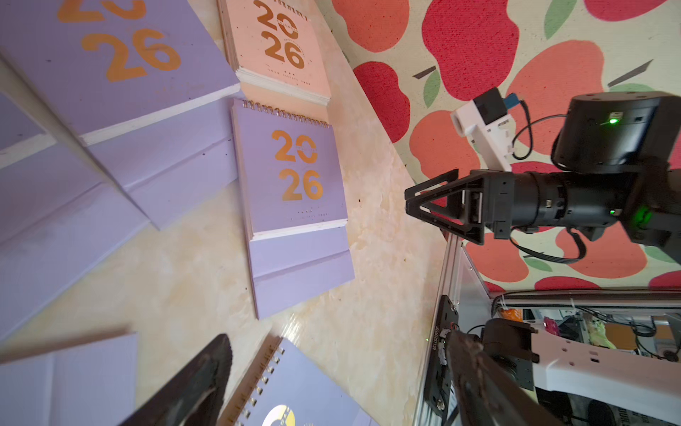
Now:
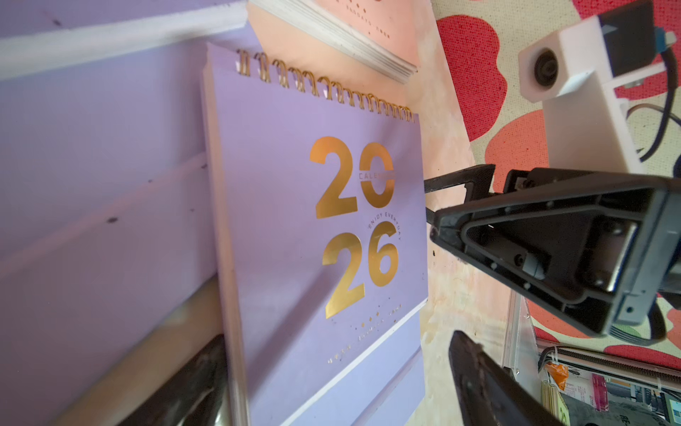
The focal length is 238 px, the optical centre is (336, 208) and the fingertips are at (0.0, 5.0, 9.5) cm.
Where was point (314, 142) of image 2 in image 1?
[273, 131]
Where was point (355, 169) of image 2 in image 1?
[293, 144]
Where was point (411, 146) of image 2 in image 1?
[326, 135]
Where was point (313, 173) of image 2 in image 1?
[273, 143]
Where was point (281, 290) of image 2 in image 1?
[260, 183]
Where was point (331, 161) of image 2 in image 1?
[281, 139]
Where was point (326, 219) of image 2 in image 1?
[280, 161]
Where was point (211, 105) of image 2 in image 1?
[234, 117]
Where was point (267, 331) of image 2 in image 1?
[257, 195]
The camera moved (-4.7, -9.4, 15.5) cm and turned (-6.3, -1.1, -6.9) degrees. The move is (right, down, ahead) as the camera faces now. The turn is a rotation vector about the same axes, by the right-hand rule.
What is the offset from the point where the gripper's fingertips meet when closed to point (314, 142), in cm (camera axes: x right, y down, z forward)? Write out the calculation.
Same point in image 1: (273, 131)
Lens distortion: small, but non-square pixels can throw off triangulation
Estimated depth: about 11.0 cm
Right of the camera: about -1.0 cm
Down from the camera: about -2.8 cm
From the fingertips = (right, down, depth) - fingertips = (-1.0, -2.8, 11.0) - (0.0, 5.0, 9.5) = (-1.0, -7.8, 1.5) cm
If I closed now, would that point be between the fingertips? no
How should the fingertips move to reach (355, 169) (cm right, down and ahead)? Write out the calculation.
Same point in image 1: (293, 144)
Lens distortion: small, but non-square pixels can throw off triangulation
Estimated depth: about 12.9 cm
Right of the camera = (x - centre x) * depth / focal length = (355 - 336) * 12.9 / 238 = 1.0 cm
Down from the camera = (y - centre y) * depth / focal length = (169 - 208) * 12.9 / 238 = -2.1 cm
From the fingertips = (right, down, depth) - fingertips = (1.0, -2.1, 12.9) - (0.0, 5.0, 9.5) = (1.0, -7.1, 3.4) cm
If I closed now, would that point be between the fingertips? no
